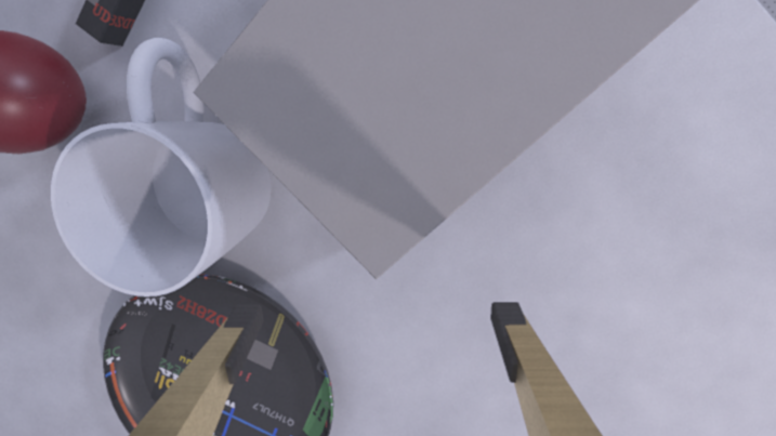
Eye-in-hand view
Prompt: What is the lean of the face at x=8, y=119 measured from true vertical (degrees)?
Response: ~40 degrees

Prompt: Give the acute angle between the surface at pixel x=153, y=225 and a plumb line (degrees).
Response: ~4 degrees

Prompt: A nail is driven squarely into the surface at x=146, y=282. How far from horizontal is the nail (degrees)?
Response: ~1 degree

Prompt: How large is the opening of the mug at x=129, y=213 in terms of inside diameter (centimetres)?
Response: ~7.9 cm

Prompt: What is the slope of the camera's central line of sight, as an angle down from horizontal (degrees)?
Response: ~71 degrees

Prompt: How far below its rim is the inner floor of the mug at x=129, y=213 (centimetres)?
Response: ~6.1 cm

